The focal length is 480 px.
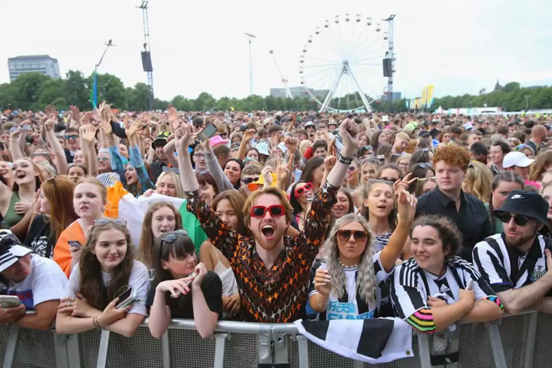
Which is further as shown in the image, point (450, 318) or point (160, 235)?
point (160, 235)

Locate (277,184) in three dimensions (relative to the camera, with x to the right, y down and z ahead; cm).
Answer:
(1, 0, 434)

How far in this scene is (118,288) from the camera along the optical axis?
114 inches

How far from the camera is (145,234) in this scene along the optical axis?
3.75 m

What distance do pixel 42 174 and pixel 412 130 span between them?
9.92 m

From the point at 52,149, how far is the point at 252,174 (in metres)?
3.13

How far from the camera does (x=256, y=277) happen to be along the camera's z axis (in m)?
2.87

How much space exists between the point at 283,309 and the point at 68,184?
2.34 metres

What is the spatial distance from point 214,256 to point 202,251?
112 millimetres

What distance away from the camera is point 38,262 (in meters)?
2.97

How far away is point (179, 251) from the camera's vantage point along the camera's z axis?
9.30ft

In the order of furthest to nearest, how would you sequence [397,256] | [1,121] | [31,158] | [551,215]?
1. [1,121]
2. [31,158]
3. [551,215]
4. [397,256]

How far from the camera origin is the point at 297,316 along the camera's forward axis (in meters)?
2.87

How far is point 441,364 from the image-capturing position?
259cm

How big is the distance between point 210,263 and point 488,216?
2272mm

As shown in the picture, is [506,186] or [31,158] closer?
[506,186]

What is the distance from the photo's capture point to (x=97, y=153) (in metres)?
8.30

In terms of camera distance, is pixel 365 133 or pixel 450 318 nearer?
pixel 450 318

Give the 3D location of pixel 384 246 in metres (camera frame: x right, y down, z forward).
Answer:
(0.82, 0.48, 3.63)

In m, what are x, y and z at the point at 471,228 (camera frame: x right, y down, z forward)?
(1.55, 0.35, 3.78)

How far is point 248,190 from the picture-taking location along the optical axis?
5172 millimetres

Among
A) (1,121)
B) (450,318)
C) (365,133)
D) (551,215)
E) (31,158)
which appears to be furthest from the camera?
(1,121)

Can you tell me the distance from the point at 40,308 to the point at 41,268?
0.92ft
